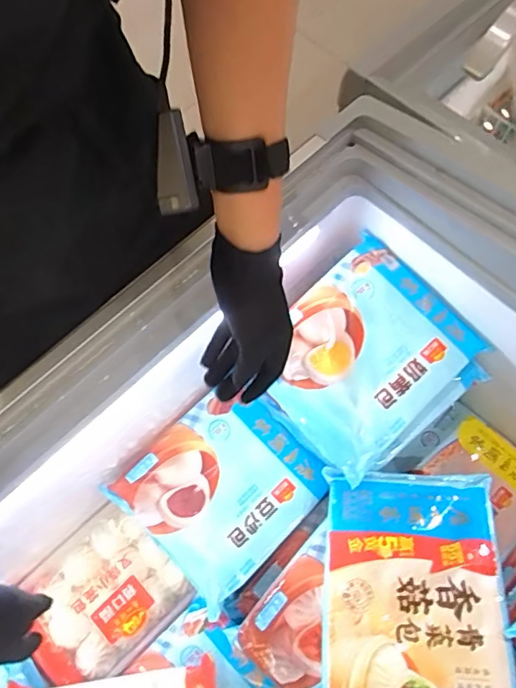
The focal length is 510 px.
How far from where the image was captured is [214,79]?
0.34 m

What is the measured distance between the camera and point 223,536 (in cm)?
61.0

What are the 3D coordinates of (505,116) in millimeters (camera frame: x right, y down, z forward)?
(399, -367, 817)

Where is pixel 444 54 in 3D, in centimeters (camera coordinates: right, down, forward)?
(24.4, -37.8, 66.3)

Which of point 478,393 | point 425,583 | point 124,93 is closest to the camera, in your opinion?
point 124,93

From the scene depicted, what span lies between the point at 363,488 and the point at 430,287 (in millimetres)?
252

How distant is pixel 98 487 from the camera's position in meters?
0.62

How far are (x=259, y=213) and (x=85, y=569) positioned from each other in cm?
55.2

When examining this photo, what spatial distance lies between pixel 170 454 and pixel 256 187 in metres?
0.38

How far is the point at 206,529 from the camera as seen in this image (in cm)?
61.1

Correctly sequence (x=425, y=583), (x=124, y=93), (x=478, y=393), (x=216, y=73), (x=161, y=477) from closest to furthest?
1. (x=216, y=73)
2. (x=124, y=93)
3. (x=425, y=583)
4. (x=161, y=477)
5. (x=478, y=393)

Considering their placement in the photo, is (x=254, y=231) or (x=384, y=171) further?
(x=384, y=171)

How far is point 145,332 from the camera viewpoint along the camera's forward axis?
1.665ft

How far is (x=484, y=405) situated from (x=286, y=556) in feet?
1.12

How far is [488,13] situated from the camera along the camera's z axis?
2.082 ft

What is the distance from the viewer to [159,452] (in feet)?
2.07

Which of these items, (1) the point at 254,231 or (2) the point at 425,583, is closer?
(1) the point at 254,231

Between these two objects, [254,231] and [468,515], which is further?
[468,515]

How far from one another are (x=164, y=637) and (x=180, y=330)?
36.8 centimetres

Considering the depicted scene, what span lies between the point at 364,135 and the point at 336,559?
470mm

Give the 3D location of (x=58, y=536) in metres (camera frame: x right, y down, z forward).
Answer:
(-0.246, 0.238, 0.625)

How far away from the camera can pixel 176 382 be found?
615mm

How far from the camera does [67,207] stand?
0.40m
